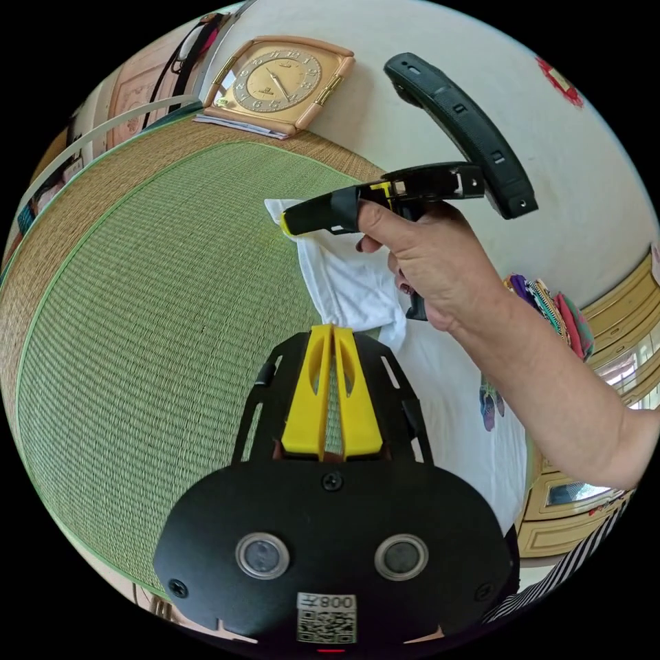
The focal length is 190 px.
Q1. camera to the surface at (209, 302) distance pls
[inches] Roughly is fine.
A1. Approximately 6in.

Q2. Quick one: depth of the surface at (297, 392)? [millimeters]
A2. Approximately 78mm.

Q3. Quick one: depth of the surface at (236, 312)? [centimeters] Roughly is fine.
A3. Approximately 15cm.

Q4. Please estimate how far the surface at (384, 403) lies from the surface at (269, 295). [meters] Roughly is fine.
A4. Approximately 0.14m.

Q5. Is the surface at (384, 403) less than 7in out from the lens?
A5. Yes.

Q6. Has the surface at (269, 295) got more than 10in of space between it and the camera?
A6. No.

